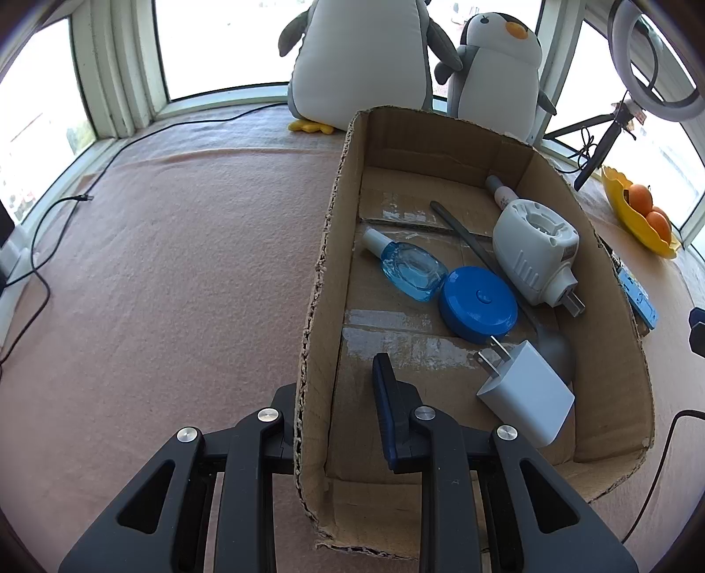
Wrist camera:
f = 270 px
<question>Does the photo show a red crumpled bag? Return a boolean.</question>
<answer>false</answer>
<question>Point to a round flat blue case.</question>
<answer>(478,303)</answer>
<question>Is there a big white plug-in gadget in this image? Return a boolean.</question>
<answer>true</answer>
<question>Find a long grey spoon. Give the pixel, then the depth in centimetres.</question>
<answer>(494,269), 17 cm</answer>
